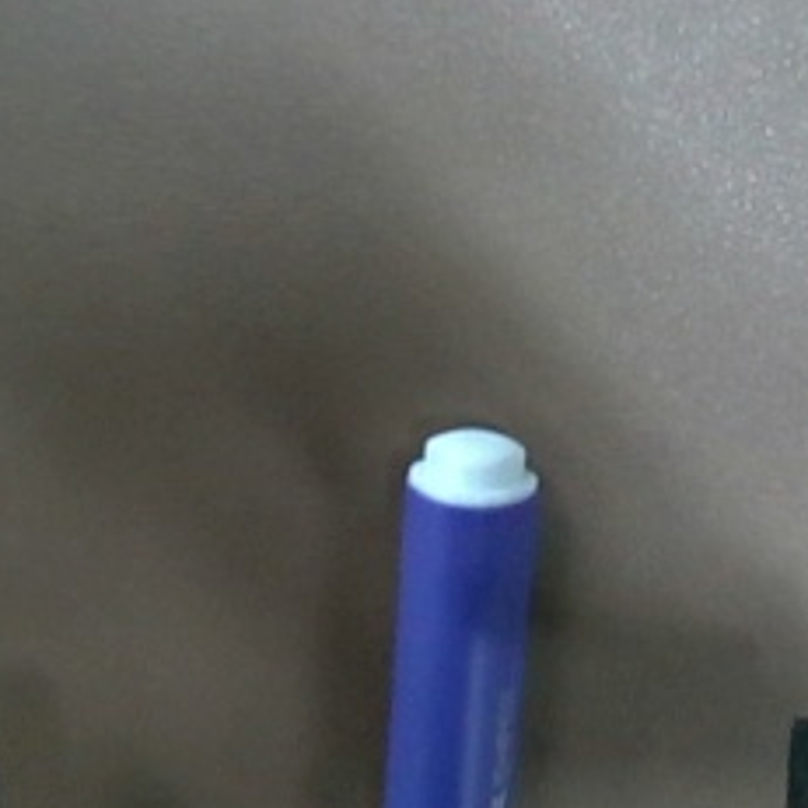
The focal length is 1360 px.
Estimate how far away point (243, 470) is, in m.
0.165
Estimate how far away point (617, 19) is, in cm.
16.0
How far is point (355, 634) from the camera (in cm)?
16.8
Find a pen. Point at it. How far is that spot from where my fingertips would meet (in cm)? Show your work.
Where the fingertips would meet: at (394, 751), depth ≈ 16.4 cm
Pen: at (452, 767), depth ≈ 16.1 cm
Ahead = object depth - fingertip depth = 16.1 - 16.4 = -0.3 cm
Right of the fingertips ≈ 0.7 cm
Down from the fingertips ≈ 0.1 cm
Distance = √(ahead² + right² + down²) = √((-0.3)² + 0.7² + 0.1²) = 0.8 cm
